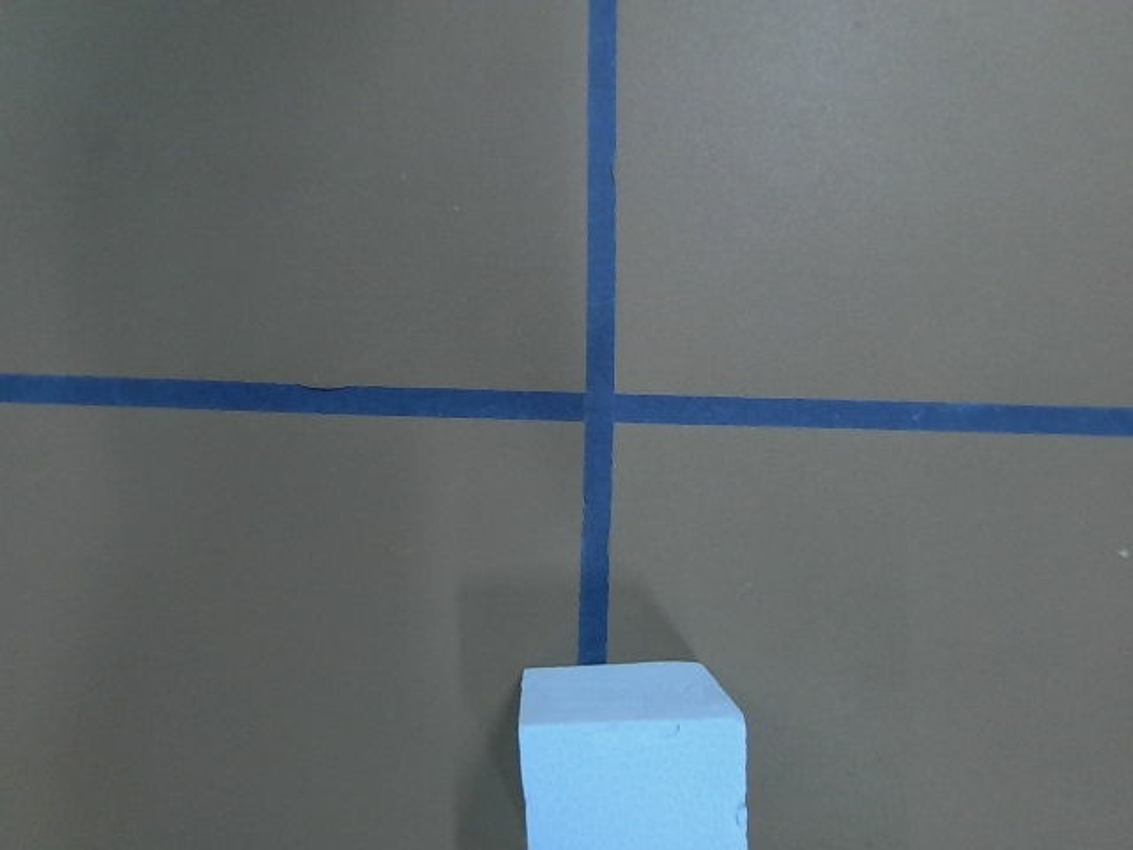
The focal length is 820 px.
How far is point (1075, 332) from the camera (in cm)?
28.2
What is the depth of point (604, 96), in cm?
28.5
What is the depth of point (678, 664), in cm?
26.9
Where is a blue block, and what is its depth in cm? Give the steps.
Location: (631, 748)
Edge pixels: (521, 756), (744, 756)
Apparent span = 744 - 521 = 223 px
Real span ≈ 5.7 cm
Depth = focal length * real span / apparent span = 820 * 5.7 / 223 = 21.0 cm
